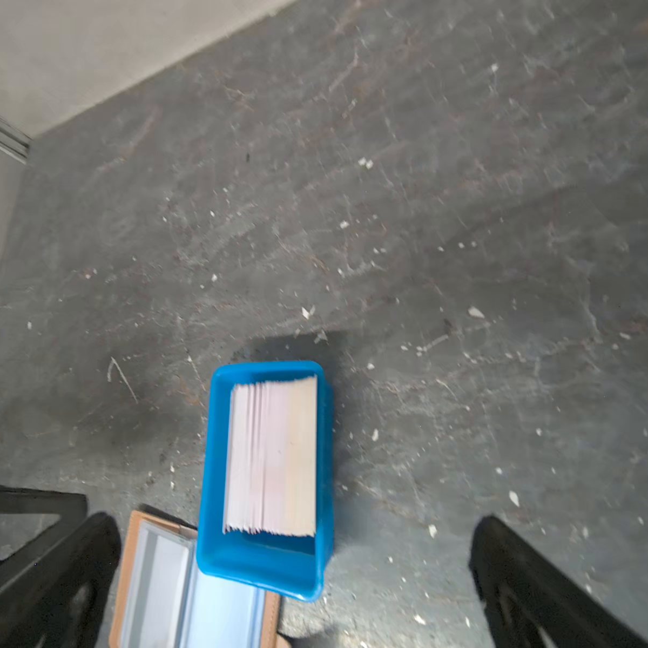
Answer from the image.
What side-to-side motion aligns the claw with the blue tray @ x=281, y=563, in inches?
0.5 in to the left
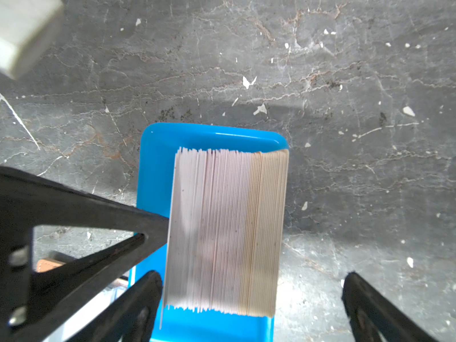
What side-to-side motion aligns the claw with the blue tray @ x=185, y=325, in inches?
1.9 in to the left
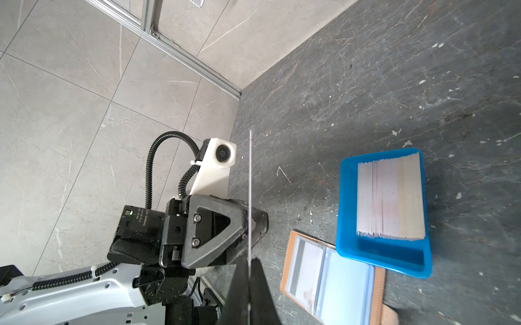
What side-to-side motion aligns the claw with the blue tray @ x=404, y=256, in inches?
7.4 in to the right
